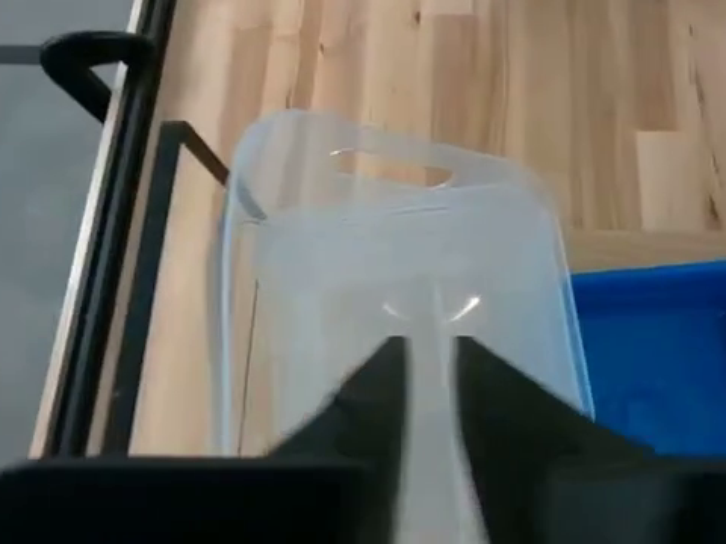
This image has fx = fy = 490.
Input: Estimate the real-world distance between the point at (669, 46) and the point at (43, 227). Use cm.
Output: roughly 157.5 centimeters
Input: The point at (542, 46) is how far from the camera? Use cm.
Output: roughly 39.0 centimeters
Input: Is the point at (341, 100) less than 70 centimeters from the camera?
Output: yes
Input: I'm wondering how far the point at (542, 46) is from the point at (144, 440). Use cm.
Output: roughly 43.2 centimeters
